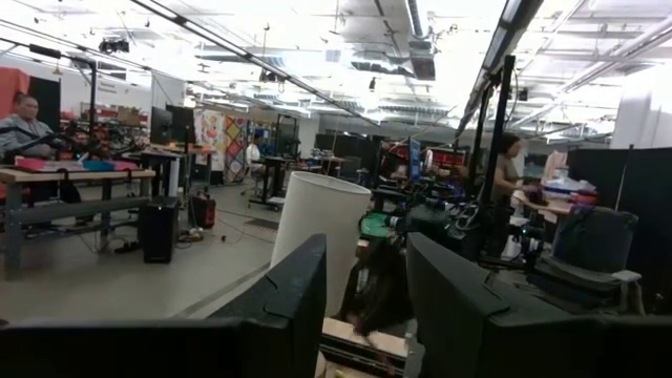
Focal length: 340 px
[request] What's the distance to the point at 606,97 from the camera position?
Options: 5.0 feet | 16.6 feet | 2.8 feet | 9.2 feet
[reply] 16.6 feet
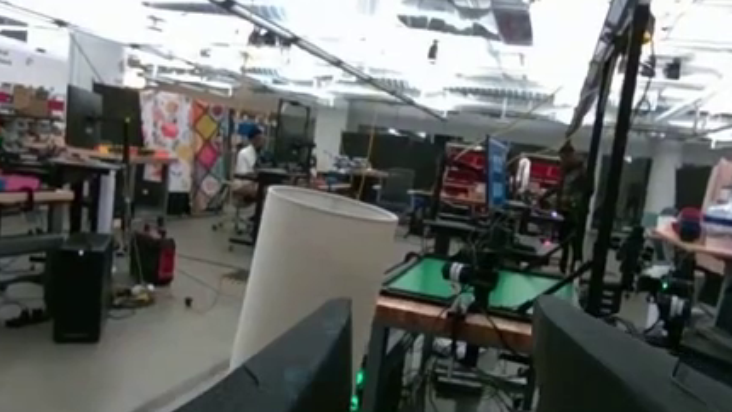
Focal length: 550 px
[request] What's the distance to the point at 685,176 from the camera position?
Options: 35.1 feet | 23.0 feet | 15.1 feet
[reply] 15.1 feet
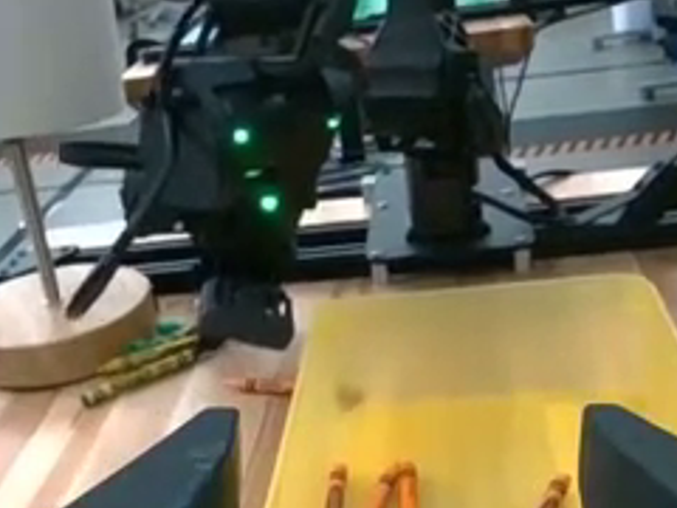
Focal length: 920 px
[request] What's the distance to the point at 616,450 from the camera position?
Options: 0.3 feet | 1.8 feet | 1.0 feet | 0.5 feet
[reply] 0.3 feet
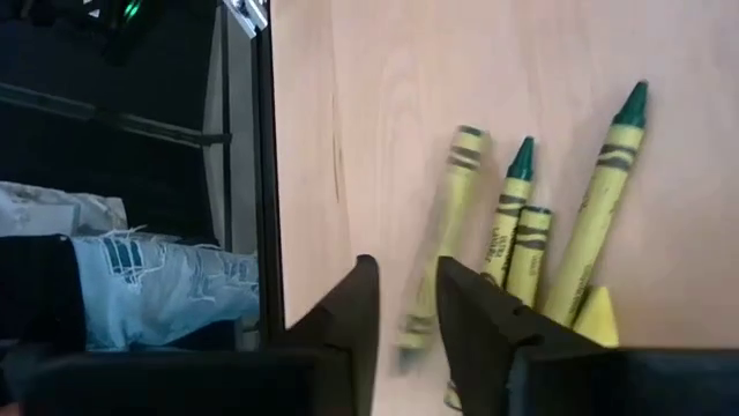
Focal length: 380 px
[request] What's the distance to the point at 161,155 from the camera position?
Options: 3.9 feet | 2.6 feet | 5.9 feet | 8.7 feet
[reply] 5.9 feet
